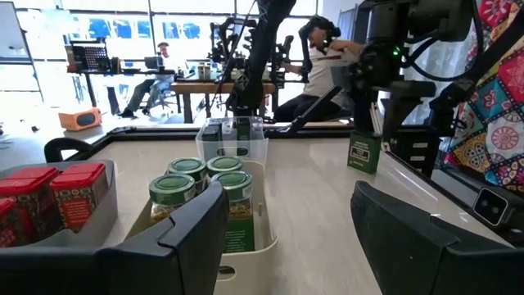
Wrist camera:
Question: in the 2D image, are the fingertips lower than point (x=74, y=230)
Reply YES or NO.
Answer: NO.

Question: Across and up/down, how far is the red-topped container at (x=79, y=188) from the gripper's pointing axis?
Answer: Go 23.6 centimetres left and 9.5 centimetres down.

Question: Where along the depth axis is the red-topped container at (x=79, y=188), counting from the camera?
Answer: 32.0 centimetres from the camera.

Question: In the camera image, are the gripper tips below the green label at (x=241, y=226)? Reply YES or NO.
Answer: NO.

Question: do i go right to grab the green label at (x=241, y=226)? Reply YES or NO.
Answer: NO

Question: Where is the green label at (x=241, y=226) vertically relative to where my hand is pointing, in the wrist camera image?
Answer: About 11.7 centimetres down.

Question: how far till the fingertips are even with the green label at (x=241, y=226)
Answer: 14.4 centimetres ahead.

